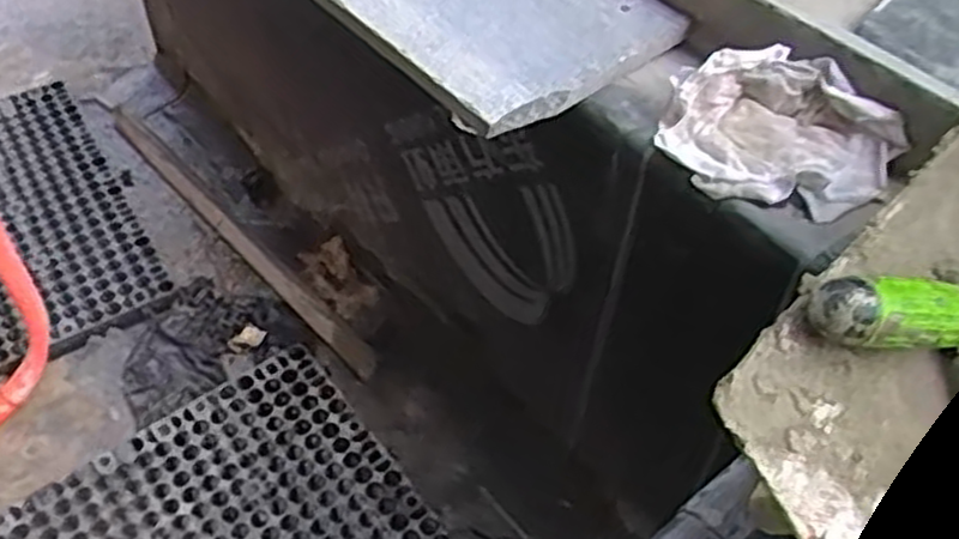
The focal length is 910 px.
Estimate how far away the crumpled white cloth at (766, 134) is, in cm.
62.9
